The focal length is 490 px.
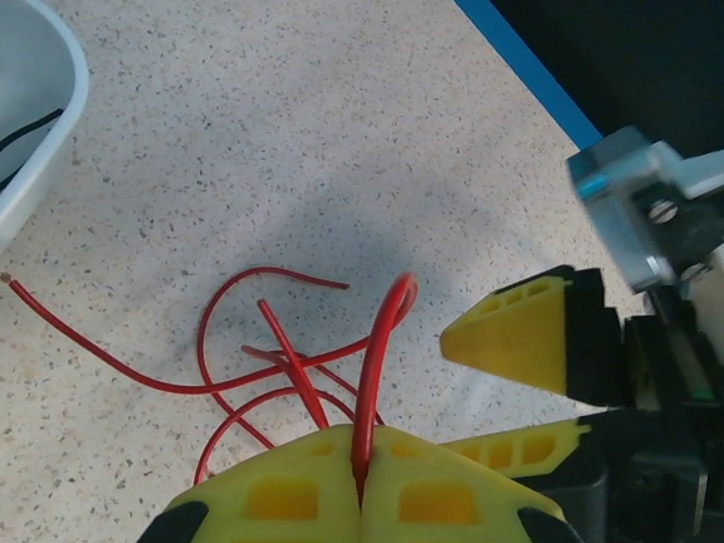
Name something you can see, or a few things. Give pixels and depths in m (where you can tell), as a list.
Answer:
- red cable (376,357)
- white tray (63,93)
- counter (280,113): 0.339 m

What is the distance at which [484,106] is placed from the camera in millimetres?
451

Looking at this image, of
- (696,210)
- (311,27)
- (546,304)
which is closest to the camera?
(696,210)

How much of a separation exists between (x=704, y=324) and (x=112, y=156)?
289 millimetres

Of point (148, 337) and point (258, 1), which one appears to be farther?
point (258, 1)

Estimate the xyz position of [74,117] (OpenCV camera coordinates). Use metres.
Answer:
(-0.124, -0.066, 0.207)

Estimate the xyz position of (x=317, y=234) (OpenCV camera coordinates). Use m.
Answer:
(-0.029, -0.024, 0.321)

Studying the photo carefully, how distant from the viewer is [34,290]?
23.4 cm

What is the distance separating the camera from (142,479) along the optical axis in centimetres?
22.9

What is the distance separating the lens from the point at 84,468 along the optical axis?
8.68 inches

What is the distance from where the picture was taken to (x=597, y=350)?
0.212m

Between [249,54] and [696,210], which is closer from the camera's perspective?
[696,210]

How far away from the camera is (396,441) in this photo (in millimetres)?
83

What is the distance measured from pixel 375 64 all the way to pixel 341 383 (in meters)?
0.261

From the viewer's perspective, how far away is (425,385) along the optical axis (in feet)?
1.051

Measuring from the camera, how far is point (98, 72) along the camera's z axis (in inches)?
11.31

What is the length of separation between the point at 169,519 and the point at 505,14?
59.4 centimetres
